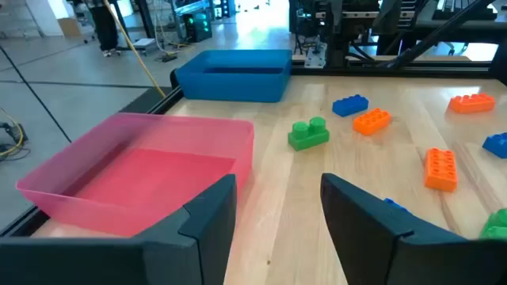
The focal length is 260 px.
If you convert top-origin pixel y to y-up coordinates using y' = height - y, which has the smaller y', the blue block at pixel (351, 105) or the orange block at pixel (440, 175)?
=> The orange block
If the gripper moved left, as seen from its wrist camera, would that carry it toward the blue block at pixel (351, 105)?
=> No
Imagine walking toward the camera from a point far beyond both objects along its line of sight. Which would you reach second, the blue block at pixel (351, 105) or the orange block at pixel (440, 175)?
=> The orange block
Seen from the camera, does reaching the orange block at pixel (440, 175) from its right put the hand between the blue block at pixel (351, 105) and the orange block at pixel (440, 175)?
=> No
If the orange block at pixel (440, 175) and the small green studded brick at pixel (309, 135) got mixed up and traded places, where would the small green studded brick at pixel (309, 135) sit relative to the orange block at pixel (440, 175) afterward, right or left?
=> Right
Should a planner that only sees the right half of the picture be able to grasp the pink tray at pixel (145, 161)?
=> No
